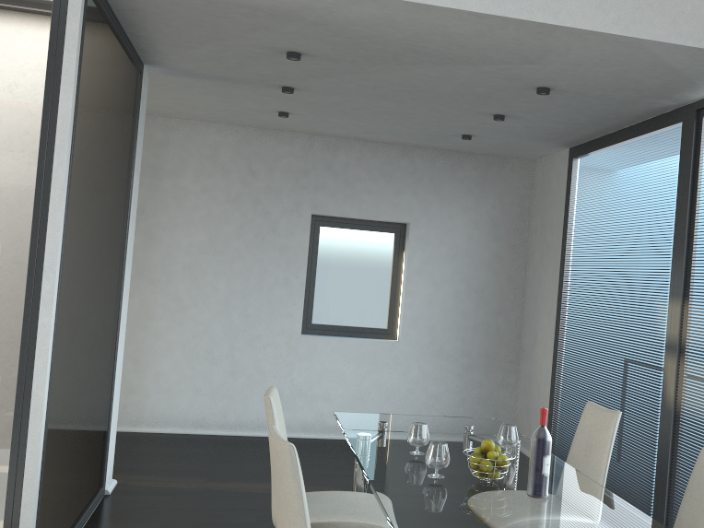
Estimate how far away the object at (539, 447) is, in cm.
302.8
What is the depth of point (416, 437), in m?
3.540
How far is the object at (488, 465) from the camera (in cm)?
318.4
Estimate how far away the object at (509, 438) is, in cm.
373.1
